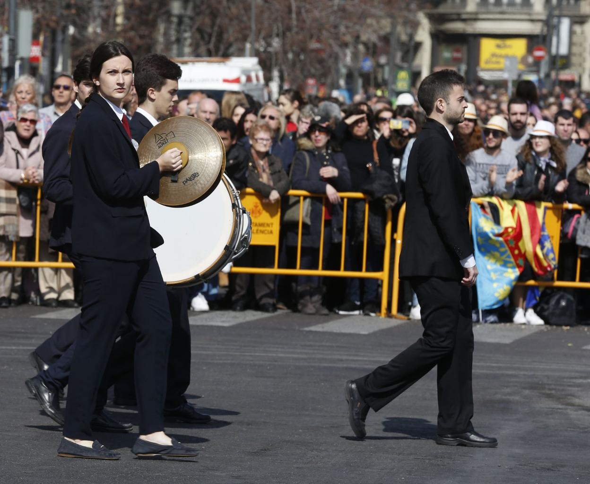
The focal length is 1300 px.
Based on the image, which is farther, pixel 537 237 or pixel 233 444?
pixel 537 237

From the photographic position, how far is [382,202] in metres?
12.1

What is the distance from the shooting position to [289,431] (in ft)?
23.6

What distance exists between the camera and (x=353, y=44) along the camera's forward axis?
1818 inches

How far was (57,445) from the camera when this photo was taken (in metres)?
6.58

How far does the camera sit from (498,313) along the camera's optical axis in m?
12.4

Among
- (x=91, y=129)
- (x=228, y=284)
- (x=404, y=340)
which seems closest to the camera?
(x=91, y=129)

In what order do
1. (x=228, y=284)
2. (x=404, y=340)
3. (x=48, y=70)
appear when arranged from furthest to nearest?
(x=48, y=70) → (x=228, y=284) → (x=404, y=340)

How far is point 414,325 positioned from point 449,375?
15.4 ft

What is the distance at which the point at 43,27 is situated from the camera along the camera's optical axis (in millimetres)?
35531

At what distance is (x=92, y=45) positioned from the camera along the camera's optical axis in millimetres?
37688

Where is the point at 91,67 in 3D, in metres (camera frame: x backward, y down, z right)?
(-6.21, -0.83, -0.97)

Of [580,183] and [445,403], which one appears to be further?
[580,183]

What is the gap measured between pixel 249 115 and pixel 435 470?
729cm

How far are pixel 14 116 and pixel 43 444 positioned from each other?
7743 millimetres

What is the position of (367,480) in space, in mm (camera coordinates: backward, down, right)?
(-6086, 1112, 338)

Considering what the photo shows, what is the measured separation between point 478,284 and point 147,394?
20.1 ft

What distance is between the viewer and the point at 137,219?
6137 mm

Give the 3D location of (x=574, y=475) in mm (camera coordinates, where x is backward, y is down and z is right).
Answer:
(-6305, 1129, 1351)

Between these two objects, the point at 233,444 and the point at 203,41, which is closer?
the point at 233,444

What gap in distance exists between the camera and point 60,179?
22.8ft

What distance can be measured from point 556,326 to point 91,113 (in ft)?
22.7

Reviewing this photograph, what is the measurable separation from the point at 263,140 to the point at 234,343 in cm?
244
